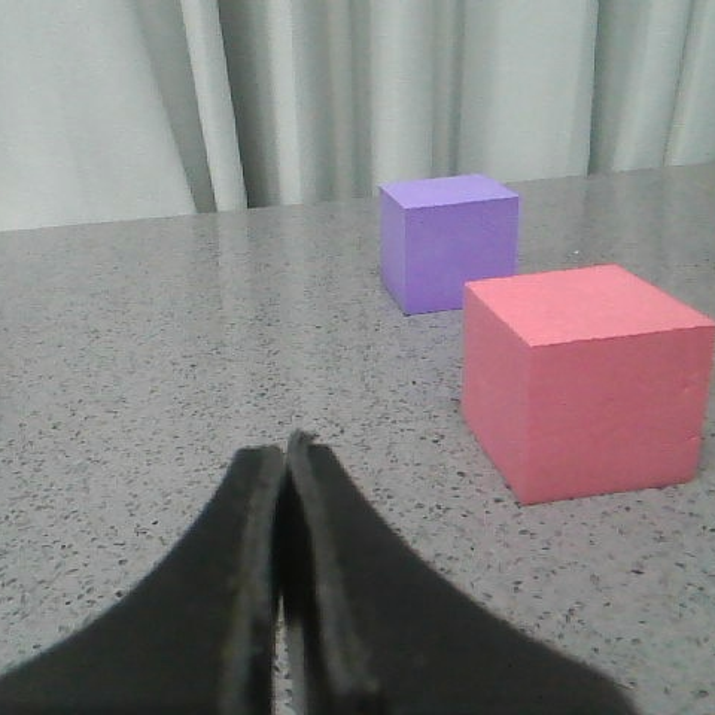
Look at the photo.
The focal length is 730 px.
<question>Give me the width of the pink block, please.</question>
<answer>around 8.4 cm</answer>
